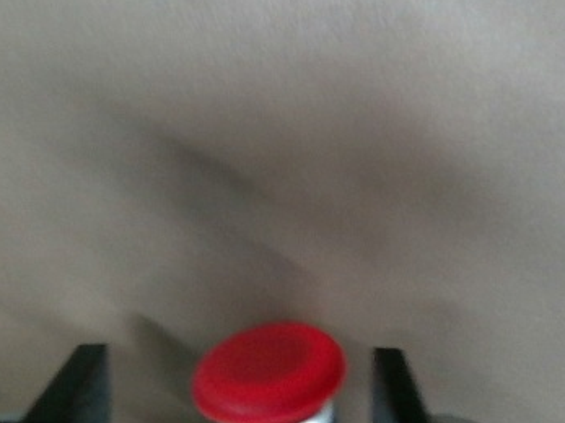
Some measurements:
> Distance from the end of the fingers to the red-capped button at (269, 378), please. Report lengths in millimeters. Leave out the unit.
14
